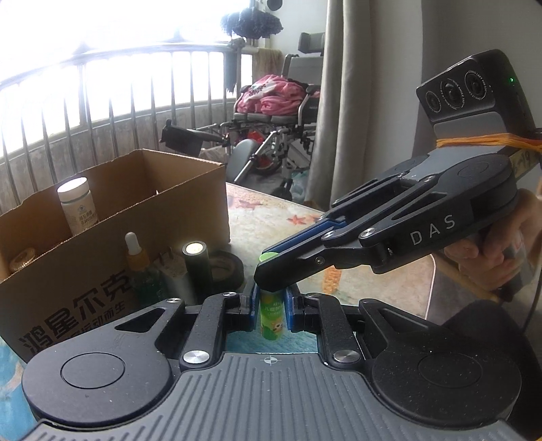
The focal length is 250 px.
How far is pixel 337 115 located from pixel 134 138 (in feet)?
4.038

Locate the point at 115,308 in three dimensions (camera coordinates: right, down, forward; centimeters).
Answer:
(-15.7, 8.5, 20.3)

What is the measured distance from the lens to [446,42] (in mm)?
704

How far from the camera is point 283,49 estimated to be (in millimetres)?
1567

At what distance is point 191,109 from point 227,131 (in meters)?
0.437

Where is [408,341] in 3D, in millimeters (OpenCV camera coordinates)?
(40, 35, 61)

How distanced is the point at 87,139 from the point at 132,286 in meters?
1.504

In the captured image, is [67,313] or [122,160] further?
[122,160]

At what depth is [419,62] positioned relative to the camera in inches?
29.29

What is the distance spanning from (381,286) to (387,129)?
0.932 m

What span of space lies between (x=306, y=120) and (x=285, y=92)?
0.183 meters

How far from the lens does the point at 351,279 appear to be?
10.89 inches

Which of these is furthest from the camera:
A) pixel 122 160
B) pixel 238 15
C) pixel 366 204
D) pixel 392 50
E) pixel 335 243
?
pixel 238 15

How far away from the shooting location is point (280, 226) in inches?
14.97

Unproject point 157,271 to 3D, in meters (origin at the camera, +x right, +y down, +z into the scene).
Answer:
(-0.108, 0.045, 0.214)

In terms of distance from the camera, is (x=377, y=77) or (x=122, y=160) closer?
(x=122, y=160)

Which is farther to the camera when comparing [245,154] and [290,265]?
[245,154]

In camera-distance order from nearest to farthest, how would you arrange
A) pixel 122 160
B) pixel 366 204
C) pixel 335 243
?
pixel 335 243 → pixel 366 204 → pixel 122 160

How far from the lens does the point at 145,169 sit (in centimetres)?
37.5

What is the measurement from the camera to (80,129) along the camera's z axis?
1106mm

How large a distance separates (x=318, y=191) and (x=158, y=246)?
1068 mm

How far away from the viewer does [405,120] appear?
2.960ft

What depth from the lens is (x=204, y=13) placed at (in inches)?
49.67
